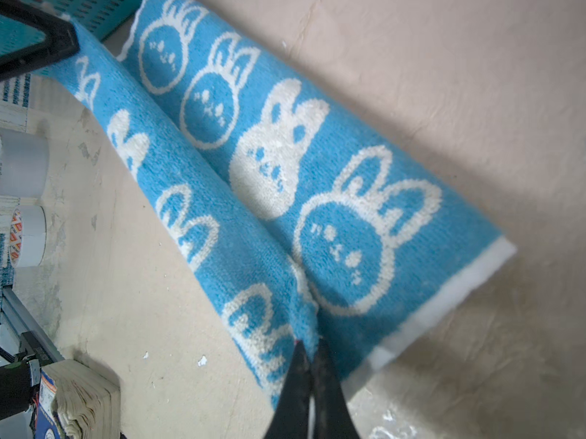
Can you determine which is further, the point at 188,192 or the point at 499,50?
the point at 188,192

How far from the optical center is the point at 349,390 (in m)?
0.099

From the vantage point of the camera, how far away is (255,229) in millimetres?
119

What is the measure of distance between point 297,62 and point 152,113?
3.39 inches

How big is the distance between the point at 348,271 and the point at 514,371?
2.62 inches

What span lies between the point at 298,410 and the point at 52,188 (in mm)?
509

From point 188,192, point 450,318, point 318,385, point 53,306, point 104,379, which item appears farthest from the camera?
point 53,306

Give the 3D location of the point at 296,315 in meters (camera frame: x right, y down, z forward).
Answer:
(0.002, 0.036, 0.100)

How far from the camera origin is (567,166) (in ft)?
0.251

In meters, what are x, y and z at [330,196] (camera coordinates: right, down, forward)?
(0.016, -0.009, 0.105)

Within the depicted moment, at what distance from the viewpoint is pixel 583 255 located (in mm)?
74

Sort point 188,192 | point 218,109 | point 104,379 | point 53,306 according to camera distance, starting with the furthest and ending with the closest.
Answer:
point 53,306, point 104,379, point 218,109, point 188,192

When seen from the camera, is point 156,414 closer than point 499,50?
No

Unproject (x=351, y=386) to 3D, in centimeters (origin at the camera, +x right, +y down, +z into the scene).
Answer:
(2.4, 6.3, 9.8)

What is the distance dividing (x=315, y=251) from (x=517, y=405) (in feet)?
0.292

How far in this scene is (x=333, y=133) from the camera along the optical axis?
104mm

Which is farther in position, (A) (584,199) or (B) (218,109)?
(B) (218,109)

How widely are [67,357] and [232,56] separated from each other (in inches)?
16.15

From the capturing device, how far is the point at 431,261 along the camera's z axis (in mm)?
84

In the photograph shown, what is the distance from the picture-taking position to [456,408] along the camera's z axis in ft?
0.306

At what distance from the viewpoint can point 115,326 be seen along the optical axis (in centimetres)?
26.5

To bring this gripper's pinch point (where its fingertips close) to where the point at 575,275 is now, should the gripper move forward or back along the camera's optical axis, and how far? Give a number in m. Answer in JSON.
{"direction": "back", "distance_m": 0.020}

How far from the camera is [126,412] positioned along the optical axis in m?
0.246

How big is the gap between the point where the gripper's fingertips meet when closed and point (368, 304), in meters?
0.030

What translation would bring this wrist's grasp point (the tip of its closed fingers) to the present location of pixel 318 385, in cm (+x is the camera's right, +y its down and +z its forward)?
(0.2, -0.5, -2.4)

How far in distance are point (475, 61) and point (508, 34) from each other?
0.039ft

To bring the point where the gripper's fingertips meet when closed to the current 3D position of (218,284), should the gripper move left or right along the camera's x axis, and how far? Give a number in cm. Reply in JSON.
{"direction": "left", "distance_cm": 3.9}
